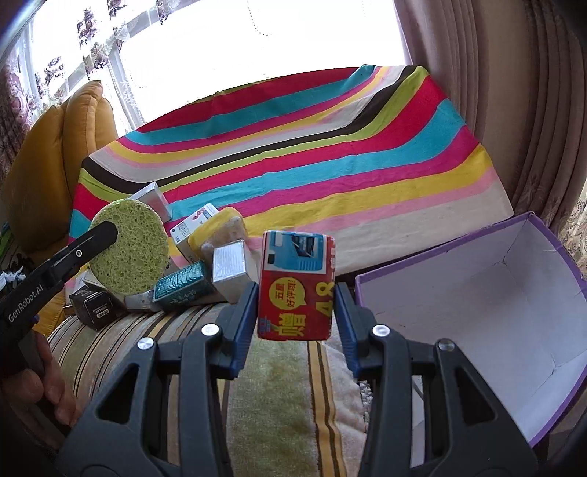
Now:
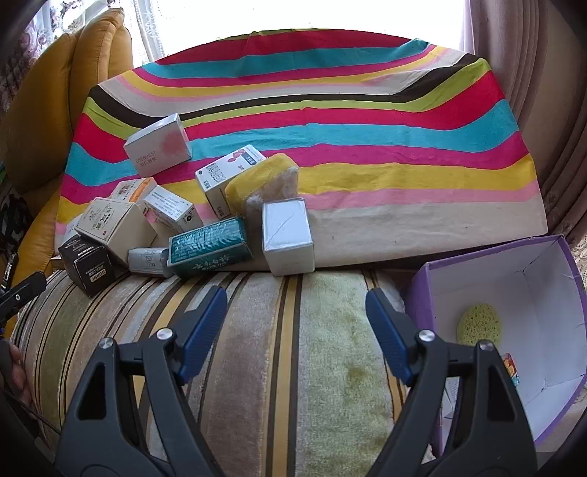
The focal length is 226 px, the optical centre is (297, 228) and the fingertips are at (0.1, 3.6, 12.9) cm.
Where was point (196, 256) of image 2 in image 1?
[172, 292]
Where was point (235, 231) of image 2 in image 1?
[198, 271]
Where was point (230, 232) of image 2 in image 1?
[194, 272]
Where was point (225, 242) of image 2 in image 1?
[191, 280]
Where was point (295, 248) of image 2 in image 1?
[233, 277]
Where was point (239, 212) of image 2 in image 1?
[200, 257]
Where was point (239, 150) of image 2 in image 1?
[201, 209]
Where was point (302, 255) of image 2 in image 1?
[241, 282]
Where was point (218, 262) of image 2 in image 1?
[188, 296]
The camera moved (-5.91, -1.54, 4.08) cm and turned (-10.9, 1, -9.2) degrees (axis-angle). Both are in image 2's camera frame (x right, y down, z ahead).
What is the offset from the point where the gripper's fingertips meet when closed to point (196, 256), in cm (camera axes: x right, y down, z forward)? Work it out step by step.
Match in image 1: (172, 292)
Lens distortion: too large to triangulate
Depth by eye ≈ 16.2 cm
Right of the camera ≈ -7.8 cm
Down from the camera ≈ 2.1 cm
From the fingertips = (right, down, depth) − fingertips = (-7.8, 2.1, 16.2) − (0.1, 3.6, 12.9) = (-7.9, -1.5, 3.3) cm
Between the fingers? no
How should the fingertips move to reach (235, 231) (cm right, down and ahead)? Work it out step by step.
Match in image 1: (198, 271)
Lens distortion: too large to triangulate
Depth by eye ≈ 17.0 cm
Right of the camera = (x − centre x) × depth ÷ focal length = (235 − 297) × 17.0 ÷ 226 = -4.7 cm
Down from the camera = (y − centre y) × depth ÷ focal length = (231 − 228) × 17.0 ÷ 226 = 0.2 cm
From the fingertips = (right, down, depth) − fingertips = (-4.7, 0.2, 17.0) − (0.1, 3.6, 12.9) = (-4.8, -3.4, 4.1) cm
Between the fingers? no
